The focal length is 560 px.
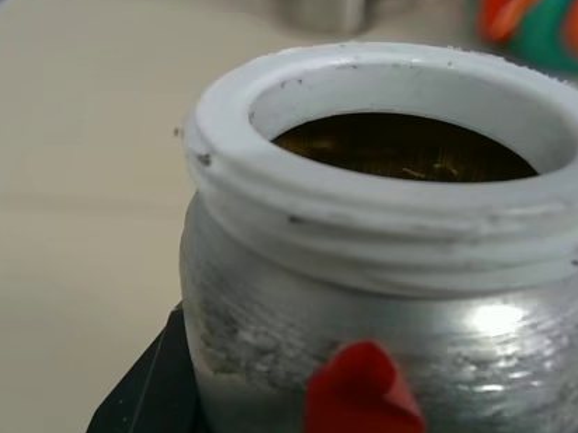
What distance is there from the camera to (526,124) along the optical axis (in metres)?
0.06

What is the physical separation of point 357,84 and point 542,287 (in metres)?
0.03

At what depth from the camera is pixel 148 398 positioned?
0.06 m

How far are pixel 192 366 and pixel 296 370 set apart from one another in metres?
0.02

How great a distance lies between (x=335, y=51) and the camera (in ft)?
0.22

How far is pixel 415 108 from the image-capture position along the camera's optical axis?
0.229 feet

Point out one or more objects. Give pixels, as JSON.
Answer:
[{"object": "open jar", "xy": [406, 330]}]

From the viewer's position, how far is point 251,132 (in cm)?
5.8

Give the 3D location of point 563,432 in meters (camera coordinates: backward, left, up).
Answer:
(-0.055, -0.029, -0.023)

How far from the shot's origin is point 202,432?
61 millimetres

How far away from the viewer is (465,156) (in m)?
0.07

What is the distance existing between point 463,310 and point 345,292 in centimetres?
1.1

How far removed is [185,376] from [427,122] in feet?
0.14

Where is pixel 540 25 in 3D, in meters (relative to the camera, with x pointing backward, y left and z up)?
(-0.374, -0.170, 0.129)

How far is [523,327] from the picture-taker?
0.170 feet
